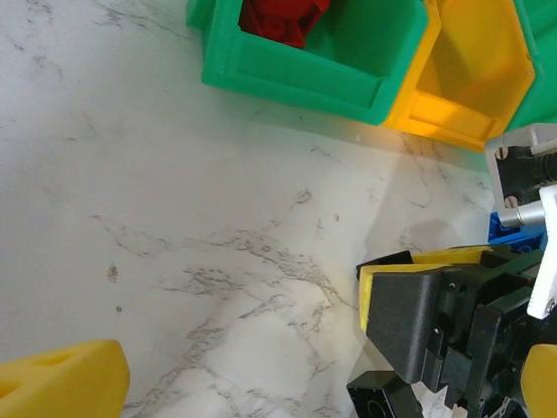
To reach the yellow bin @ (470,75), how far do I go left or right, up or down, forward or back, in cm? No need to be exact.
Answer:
12 centimeters right / 3 centimeters up / 30 centimeters forward
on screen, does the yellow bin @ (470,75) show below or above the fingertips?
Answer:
above
